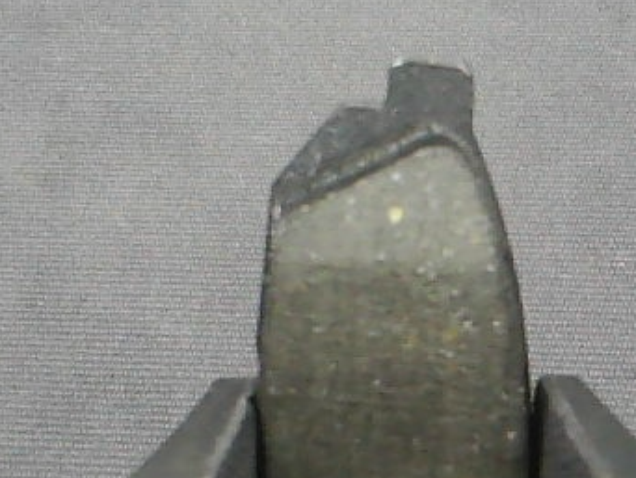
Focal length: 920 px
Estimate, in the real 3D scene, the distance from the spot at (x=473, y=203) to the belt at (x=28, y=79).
30.5 centimeters
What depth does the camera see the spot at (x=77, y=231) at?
33.5 centimeters
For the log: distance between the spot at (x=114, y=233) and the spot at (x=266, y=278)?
23.2 centimeters
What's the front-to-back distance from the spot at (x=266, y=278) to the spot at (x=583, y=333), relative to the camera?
18.4 centimeters
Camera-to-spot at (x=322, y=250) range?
10.9 centimeters
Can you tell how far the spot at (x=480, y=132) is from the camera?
34.4 centimeters
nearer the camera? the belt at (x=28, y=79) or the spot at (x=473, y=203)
the spot at (x=473, y=203)
